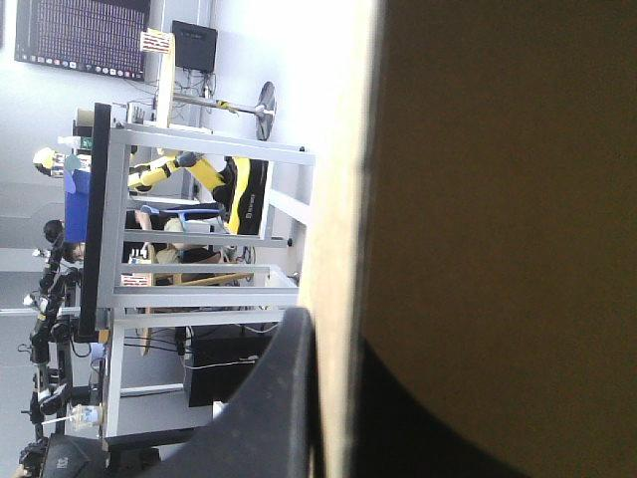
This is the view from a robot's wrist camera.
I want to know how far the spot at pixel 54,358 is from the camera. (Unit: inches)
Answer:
Its depth is about 85.8 inches.
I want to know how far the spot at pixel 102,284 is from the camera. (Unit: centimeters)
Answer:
Roughly 184.6 centimeters from the viewpoint.
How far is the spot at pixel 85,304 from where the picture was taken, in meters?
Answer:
Close to 1.791 meters.
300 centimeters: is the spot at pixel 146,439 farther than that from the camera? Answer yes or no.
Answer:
No
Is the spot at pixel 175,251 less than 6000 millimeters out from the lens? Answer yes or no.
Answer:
Yes
